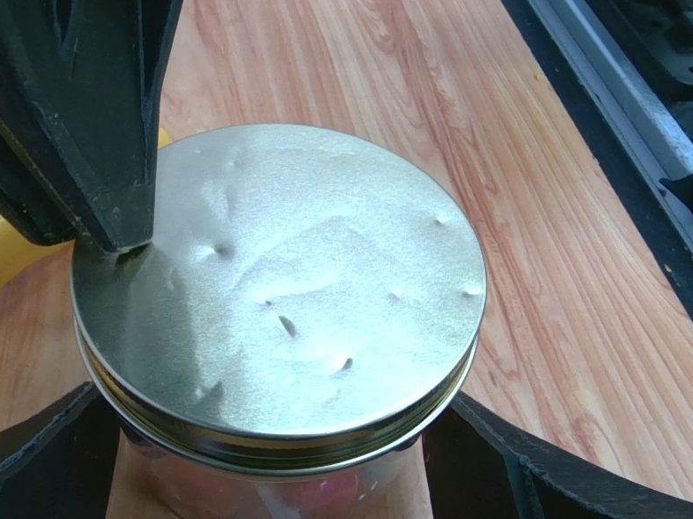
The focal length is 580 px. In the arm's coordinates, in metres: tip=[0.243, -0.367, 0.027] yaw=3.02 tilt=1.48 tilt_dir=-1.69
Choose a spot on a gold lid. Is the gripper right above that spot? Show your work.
Gold lid: at (285, 278)
Spot straight below the gripper: (272, 396)
Error right in the picture ~ 0.001 m
Error up in the picture ~ -0.002 m
Picture right, in the arm's axes = (cos(yaw), sin(yaw)) = (cos(3.02), sin(3.02)) = (-0.993, 0.121)
Picture up, in the arm's axes = (-sin(yaw), cos(yaw)) = (-0.121, -0.993)
Move = error right * picture right + error up * picture up = 0.001 * (-0.993, 0.121) + (-0.002) * (-0.121, -0.993) = (-0.001, 0.002) m
New position = tip + move = (0.243, -0.367) + (-0.001, 0.002) = (0.242, -0.365) m
Length of the move = sqrt((-0.001)**2 + 0.002**2) = 0.002 m
Lined up (within 0.02 m)? 0.002 < 0.02, so yes
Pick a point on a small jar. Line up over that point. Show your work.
Small jar: at (299, 511)
Spot straight below the gripper: (272, 396)
Error right in the picture ~ 0.006 m
Error up in the picture ~ -0.034 m
Picture right, in the arm's axes = (cos(yaw), sin(yaw)) = (cos(3.02), sin(3.02)) = (-0.993, 0.121)
Picture up, in the arm's axes = (-sin(yaw), cos(yaw)) = (-0.121, -0.993)
Move = error right * picture right + error up * picture up = 0.006 * (-0.993, 0.121) + (-0.034) * (-0.121, -0.993) = (-0.002, 0.034) m
New position = tip + move = (0.243, -0.367) + (-0.002, 0.034) = (0.241, -0.333) m
Length of the move = sqrt((-0.002)**2 + 0.034**2) = 0.034 m
Lined up before moving (within 0.02 m)? 0.034 >= 0.02, so no
